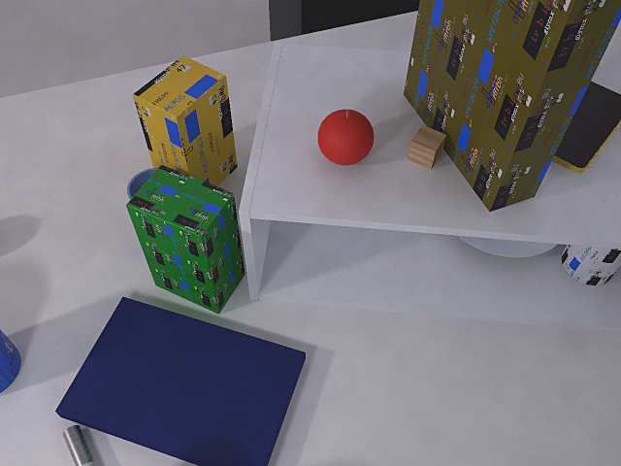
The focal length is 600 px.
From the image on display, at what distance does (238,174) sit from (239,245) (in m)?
0.193

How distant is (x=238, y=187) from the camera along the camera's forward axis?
873 mm

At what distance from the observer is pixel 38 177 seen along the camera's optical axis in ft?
2.887

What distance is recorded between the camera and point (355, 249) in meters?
0.797

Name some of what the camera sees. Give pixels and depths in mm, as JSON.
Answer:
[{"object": "cube", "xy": [426, 147], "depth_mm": 636}, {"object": "box", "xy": [184, 387], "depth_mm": 671}]

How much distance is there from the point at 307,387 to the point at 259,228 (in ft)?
0.633

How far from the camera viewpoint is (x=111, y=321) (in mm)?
719

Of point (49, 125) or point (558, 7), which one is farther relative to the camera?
point (49, 125)

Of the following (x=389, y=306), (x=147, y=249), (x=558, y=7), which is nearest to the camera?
(x=558, y=7)

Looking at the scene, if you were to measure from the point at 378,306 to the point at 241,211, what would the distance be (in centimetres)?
23.2

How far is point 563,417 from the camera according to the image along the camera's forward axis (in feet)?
2.222

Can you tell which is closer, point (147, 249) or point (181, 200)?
point (181, 200)

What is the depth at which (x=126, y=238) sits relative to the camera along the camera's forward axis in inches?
32.16

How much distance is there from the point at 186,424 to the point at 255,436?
0.248ft

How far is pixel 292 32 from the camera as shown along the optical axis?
2.013 meters

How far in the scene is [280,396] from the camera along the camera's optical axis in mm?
666

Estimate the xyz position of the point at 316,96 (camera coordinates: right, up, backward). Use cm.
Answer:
(0.8, 16.4, -72.5)

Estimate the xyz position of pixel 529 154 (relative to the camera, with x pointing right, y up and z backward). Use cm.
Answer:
(20.5, 7.3, -56.4)
